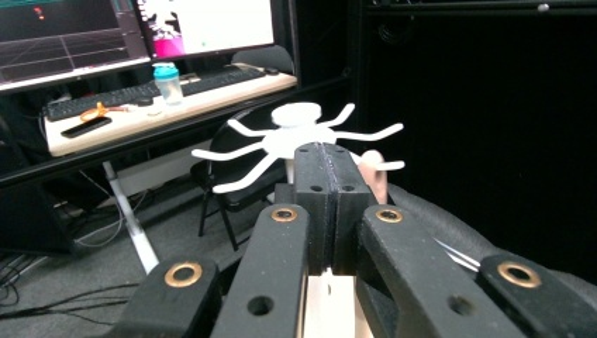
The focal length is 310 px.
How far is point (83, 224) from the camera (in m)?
1.787
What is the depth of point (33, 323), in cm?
125.9
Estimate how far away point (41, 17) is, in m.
1.127
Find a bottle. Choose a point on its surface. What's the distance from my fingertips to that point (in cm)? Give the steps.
Where the fingertips would meet: pixel (325, 174), depth ≈ 11.2 cm
Bottle: pixel (166, 79), depth ≈ 119.1 cm
Ahead = object depth - fingertip depth = 119.1 - 11.2 = 107.9 cm
Right of the fingertips ≈ -52.4 cm
Down from the fingertips ≈ -35.3 cm
Straight-line distance = √(ahead² + right² + down²) = √(107.9² + (-52.4)² + (-35.3)²) = 125.0 cm
